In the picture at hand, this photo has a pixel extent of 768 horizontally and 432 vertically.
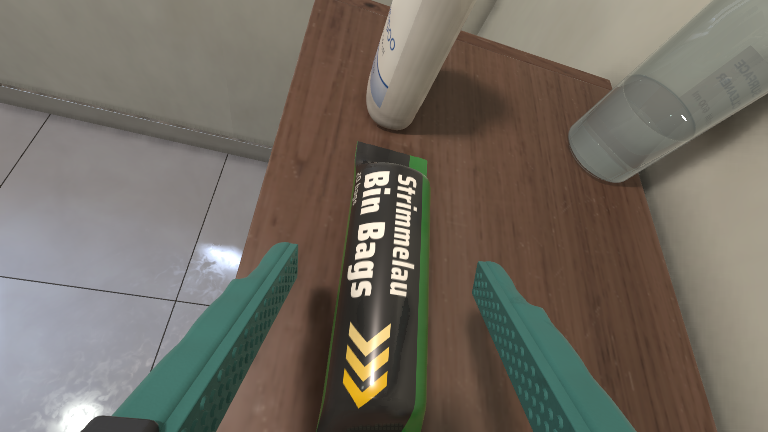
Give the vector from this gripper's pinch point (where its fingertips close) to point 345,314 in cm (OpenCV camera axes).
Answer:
(-2.0, 2.4, 1.2)

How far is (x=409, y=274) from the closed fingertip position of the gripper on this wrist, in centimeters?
2.2

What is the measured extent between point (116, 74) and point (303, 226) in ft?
4.079

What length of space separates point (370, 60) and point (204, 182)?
119.8 cm

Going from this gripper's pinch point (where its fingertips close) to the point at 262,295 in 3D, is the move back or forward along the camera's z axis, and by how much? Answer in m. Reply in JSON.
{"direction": "back", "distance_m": 0.048}

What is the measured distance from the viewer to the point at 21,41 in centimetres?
102.9

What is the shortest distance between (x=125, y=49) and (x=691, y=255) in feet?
4.344

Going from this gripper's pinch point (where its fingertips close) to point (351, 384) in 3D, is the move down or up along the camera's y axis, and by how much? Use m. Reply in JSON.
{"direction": "down", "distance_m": 0.050}

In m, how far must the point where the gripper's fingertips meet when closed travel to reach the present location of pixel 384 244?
0.024

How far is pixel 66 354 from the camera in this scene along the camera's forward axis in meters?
1.002

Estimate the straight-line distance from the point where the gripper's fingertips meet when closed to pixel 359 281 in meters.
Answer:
0.022

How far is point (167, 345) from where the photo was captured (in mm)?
1077

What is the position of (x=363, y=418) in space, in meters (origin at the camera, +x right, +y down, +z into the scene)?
(-0.009, 0.088, 0.158)

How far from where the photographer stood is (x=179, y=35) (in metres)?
0.970

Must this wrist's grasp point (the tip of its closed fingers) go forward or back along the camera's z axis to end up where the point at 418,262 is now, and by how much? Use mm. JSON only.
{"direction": "forward", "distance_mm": 24}

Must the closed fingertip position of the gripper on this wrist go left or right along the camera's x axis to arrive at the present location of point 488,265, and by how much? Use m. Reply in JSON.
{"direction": "right", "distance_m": 0.045}

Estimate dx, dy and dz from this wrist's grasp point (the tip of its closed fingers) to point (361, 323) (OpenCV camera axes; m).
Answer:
(-0.012, 0.026, 0.004)

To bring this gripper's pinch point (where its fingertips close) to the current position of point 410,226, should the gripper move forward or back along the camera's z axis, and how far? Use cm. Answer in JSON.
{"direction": "forward", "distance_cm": 3.0}

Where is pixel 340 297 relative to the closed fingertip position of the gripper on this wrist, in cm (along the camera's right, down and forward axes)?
(-2.4, 1.8, 2.2)

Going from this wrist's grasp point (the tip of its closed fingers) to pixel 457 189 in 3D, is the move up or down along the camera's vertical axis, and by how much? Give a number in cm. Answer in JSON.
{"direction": "up", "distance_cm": 4.5}
